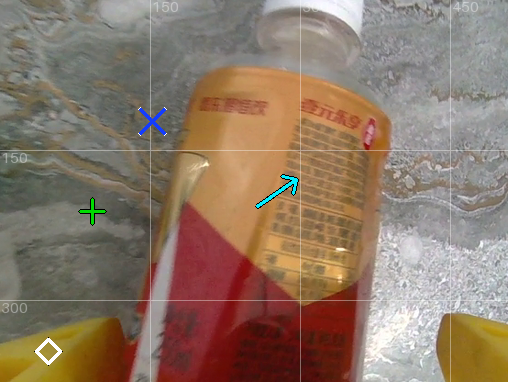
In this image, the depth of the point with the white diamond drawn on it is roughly 7.3 cm.
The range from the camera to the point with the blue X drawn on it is 12.4 cm.
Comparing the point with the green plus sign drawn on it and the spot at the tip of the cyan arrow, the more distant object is the point with the green plus sign drawn on it.
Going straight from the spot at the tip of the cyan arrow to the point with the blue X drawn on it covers 6.9 cm.
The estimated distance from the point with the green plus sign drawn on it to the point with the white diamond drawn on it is 5.1 cm.
